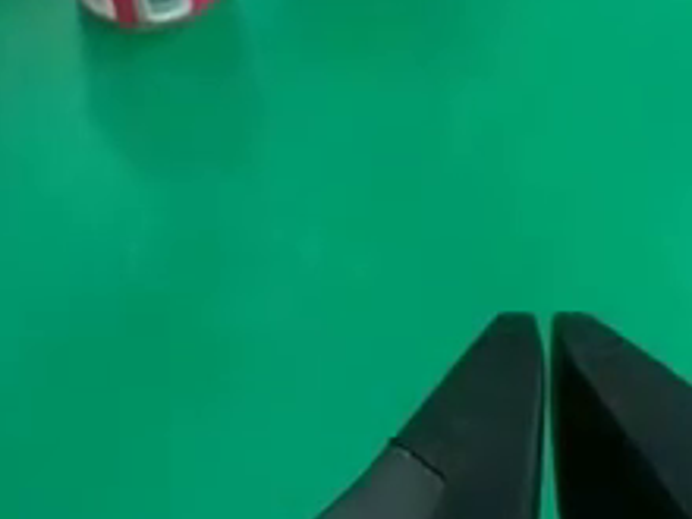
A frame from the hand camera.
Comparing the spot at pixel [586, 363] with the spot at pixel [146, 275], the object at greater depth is the spot at pixel [146, 275].
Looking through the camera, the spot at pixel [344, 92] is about 0.421 m away.
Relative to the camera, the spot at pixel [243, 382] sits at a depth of 0.354 m.
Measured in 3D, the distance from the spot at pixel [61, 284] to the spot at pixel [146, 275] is 0.029 m.
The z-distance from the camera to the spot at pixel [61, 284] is 0.372 m.
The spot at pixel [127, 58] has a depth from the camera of 0.428 m.
